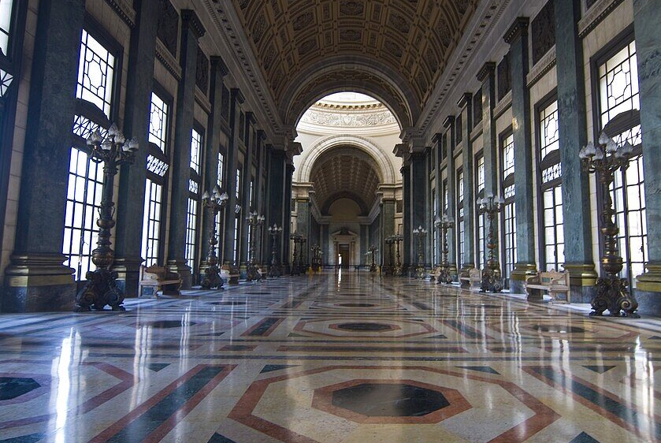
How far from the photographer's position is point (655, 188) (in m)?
7.32

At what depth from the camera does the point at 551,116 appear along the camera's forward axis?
1220cm

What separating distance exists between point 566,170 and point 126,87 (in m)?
10.2

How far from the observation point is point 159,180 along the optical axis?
41.9 feet

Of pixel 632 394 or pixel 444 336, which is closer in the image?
pixel 632 394

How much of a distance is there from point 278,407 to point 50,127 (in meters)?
6.78

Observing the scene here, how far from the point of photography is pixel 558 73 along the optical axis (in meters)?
11.0

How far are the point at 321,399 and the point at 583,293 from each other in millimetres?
8840

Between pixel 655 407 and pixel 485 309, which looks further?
pixel 485 309

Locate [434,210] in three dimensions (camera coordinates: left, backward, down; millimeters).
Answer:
(-6197, -27206, -697)

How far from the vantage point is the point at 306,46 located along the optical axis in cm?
2674

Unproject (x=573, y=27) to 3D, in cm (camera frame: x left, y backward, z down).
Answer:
(-575, -1044, -459)

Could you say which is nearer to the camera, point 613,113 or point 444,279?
point 613,113

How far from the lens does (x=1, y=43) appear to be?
6883mm

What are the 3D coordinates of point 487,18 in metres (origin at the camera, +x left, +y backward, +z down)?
(-5.50, -15.65, -7.11)

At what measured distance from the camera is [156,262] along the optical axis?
1267cm

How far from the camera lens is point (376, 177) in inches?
2072

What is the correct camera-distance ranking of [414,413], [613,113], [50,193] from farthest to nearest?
1. [613,113]
2. [50,193]
3. [414,413]

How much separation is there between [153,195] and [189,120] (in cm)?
285

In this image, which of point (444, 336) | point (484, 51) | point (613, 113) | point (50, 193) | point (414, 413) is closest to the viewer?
point (414, 413)

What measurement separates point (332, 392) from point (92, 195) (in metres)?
8.60

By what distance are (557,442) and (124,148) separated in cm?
794

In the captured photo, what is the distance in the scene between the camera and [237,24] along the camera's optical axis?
17.5m
